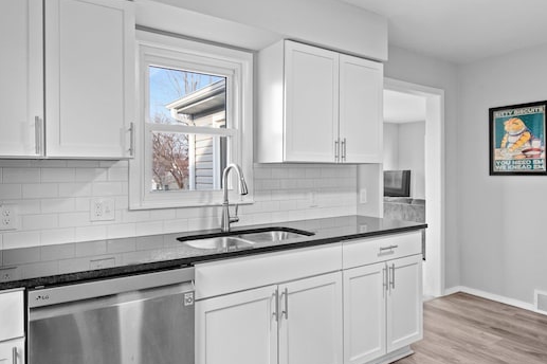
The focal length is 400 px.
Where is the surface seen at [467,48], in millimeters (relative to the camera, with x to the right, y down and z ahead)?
(1878, -1299, 3931)

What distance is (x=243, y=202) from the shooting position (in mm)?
2763

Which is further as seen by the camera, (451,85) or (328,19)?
(451,85)

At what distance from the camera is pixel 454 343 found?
3.15m

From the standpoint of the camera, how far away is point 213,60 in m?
2.71

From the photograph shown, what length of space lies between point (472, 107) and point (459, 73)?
422 mm

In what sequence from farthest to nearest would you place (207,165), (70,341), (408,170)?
(408,170) > (207,165) > (70,341)

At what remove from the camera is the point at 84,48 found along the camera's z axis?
1867 mm

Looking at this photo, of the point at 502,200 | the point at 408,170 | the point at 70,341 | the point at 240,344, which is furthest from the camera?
the point at 408,170

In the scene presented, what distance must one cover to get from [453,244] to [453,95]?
164cm

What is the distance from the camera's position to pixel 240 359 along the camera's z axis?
200cm

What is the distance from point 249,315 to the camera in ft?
6.67

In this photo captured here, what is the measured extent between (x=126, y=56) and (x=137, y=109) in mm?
462

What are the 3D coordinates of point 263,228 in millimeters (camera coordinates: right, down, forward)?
(-68, 320, 2747)

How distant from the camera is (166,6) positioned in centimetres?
210

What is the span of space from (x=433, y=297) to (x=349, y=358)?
2130 millimetres

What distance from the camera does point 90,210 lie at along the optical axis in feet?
7.10

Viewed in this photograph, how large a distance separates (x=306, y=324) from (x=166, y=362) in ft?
2.79

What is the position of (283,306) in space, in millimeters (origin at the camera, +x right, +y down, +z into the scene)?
(51, 680, 2157)

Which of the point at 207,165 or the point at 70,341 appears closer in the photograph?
the point at 70,341

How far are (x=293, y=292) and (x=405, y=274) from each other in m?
1.03

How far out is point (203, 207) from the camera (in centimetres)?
260

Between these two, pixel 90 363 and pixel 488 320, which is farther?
pixel 488 320
